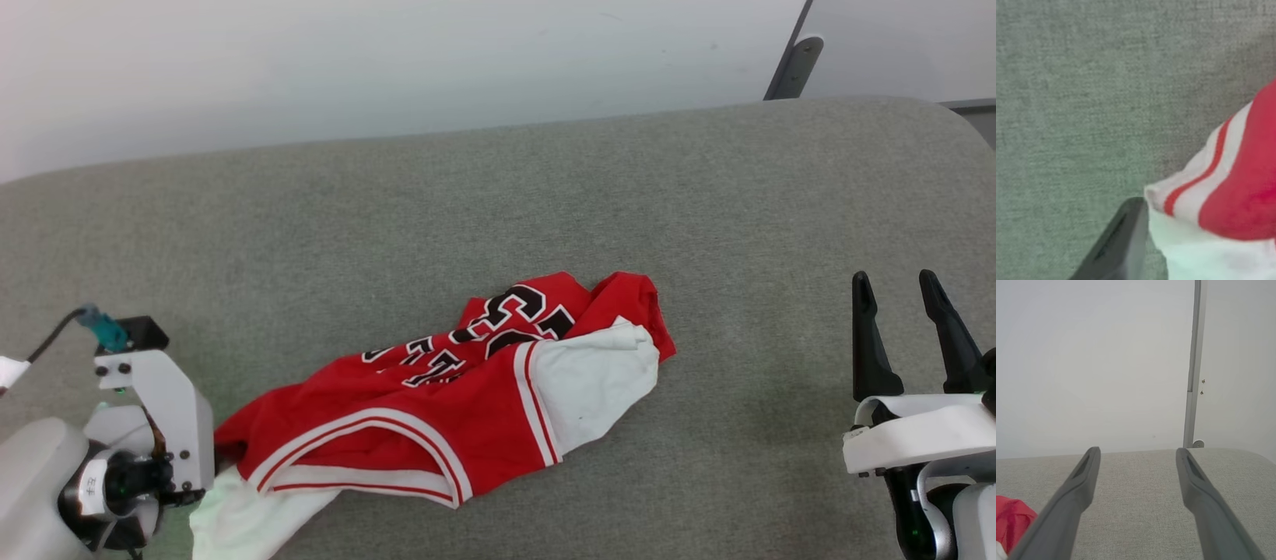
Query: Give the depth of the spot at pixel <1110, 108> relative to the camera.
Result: 11.6 centimeters
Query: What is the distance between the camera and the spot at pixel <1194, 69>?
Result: 10.8 centimeters
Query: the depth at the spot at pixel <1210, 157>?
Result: 11.0 centimeters
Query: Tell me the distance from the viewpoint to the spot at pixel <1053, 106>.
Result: 11.9 centimeters
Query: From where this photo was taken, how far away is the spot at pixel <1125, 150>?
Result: 11.7 centimeters
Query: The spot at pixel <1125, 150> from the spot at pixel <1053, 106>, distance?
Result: 2.5 centimeters
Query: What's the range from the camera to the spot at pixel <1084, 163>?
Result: 12.0 centimeters
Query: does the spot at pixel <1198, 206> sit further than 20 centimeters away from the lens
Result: No
